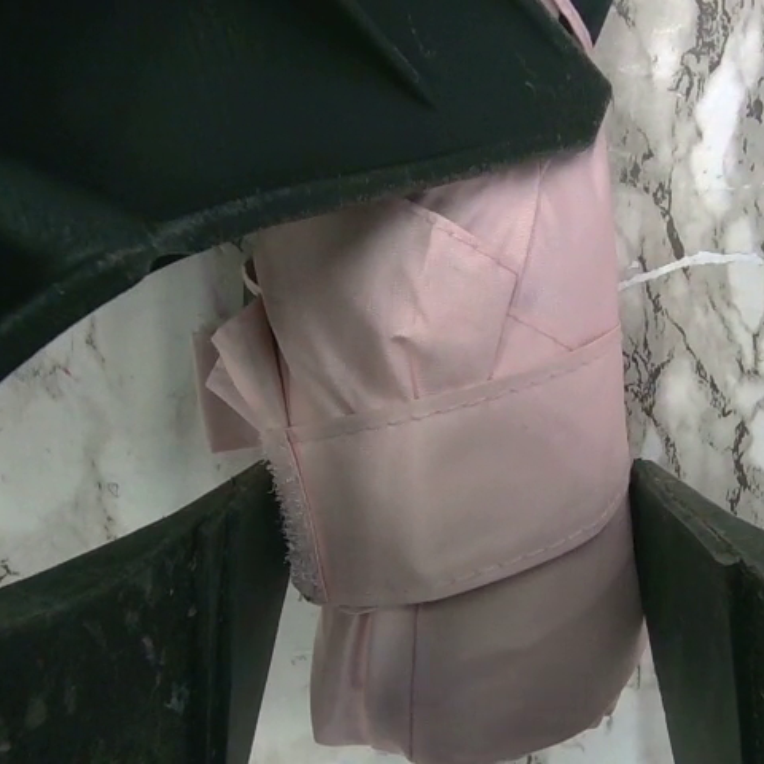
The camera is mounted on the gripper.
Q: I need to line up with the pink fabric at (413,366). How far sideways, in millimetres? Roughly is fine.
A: 6 millimeters to the left
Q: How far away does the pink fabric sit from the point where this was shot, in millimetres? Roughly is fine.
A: 104 millimeters
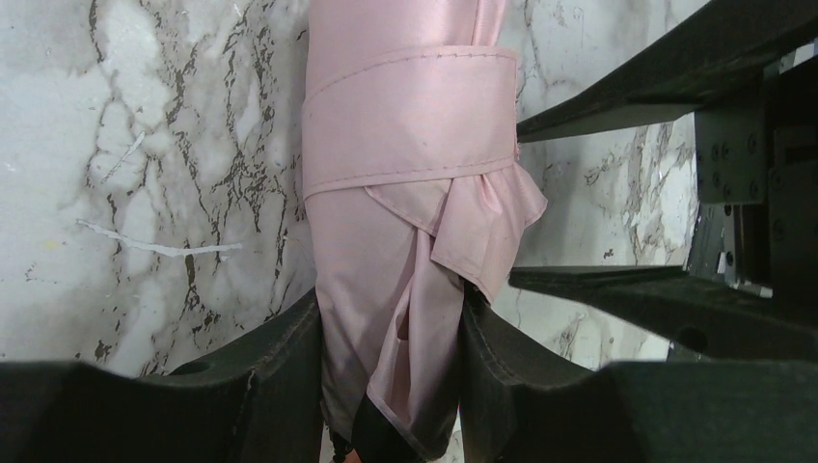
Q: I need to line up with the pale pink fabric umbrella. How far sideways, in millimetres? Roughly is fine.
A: 10 millimeters to the right
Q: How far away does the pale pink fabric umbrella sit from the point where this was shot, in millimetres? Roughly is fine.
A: 101 millimeters
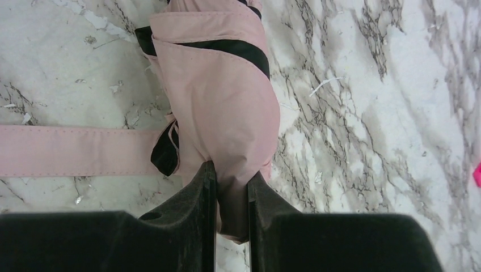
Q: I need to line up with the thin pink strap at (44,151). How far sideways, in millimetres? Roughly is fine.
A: 111 millimeters to the left
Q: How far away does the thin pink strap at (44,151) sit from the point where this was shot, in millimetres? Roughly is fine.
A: 143 millimeters
